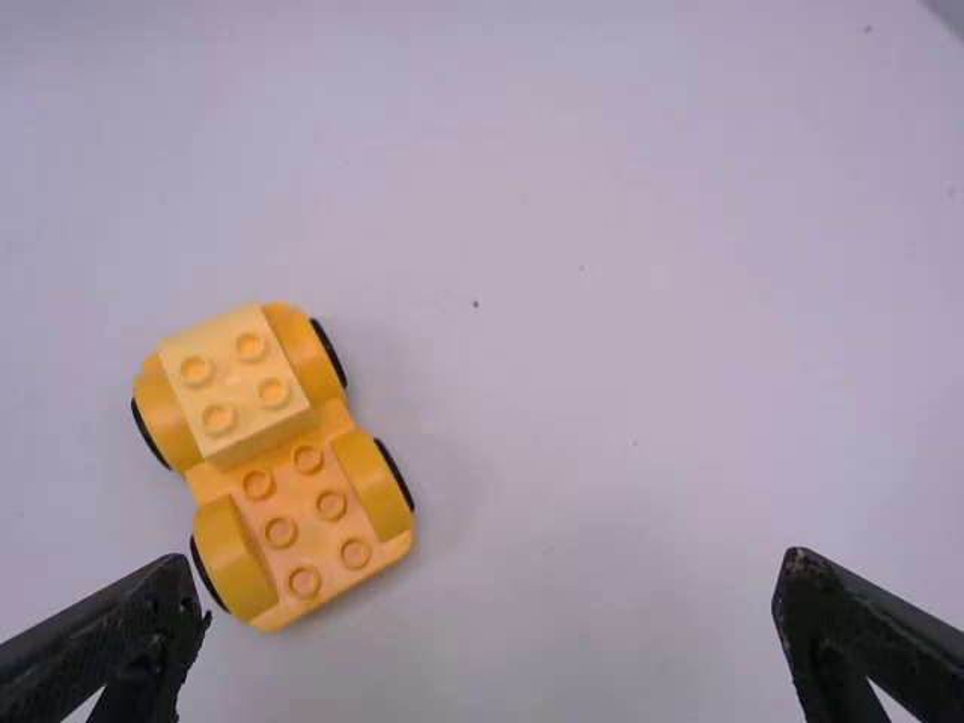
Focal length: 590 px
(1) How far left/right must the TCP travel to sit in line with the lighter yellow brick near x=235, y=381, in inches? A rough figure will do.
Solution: About 3 in left.
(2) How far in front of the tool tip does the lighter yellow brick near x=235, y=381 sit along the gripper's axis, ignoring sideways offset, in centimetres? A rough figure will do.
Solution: I'd say 8 cm.
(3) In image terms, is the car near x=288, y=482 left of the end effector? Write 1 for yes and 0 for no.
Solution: 1
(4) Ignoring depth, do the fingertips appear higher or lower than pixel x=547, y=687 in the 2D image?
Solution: The fingertips are higher in the 2D image.
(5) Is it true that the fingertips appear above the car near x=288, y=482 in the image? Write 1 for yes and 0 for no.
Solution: 0.
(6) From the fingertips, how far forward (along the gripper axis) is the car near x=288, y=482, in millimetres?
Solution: Roughly 72 mm ahead of the tips.
